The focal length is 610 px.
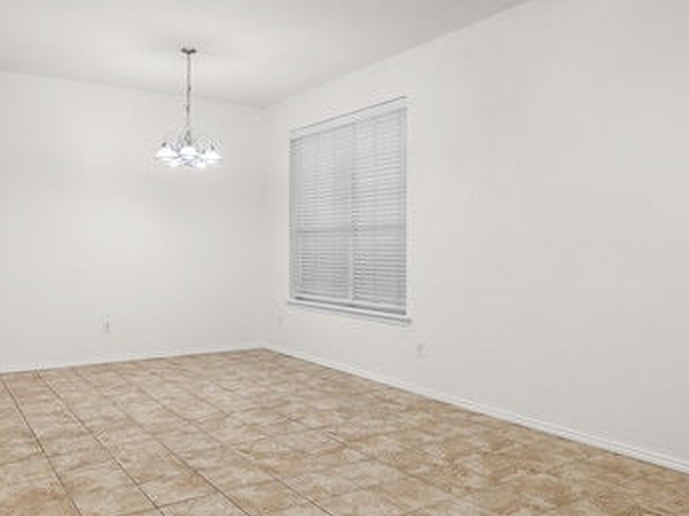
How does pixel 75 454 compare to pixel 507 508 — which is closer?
pixel 507 508

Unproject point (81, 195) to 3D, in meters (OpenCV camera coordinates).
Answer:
(-2.68, -0.63, 6.00)

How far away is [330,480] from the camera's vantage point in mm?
3188

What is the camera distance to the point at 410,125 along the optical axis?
5185 mm

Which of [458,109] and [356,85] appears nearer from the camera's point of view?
[458,109]

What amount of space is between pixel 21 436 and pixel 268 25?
131 inches

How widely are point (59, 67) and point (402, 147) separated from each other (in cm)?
326

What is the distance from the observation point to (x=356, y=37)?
4843 millimetres

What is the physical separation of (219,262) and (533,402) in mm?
3909

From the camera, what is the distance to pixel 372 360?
5.60 metres

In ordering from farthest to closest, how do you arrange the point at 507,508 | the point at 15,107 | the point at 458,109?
the point at 15,107, the point at 458,109, the point at 507,508

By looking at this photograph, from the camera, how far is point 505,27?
172 inches

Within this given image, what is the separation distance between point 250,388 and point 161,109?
3232mm

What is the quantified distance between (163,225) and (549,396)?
4270 millimetres

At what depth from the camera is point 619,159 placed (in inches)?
147

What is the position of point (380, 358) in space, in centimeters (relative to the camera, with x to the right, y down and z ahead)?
(31, 89, 550)

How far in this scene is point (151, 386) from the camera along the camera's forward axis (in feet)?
16.9

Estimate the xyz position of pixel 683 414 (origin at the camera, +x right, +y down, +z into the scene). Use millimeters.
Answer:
(1816, 841, 3438)

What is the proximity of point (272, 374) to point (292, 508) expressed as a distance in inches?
114

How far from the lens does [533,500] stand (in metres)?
3.02

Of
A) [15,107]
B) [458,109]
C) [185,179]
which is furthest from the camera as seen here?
[185,179]

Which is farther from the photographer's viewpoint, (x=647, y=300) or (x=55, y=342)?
(x=55, y=342)

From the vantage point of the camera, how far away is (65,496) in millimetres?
2880
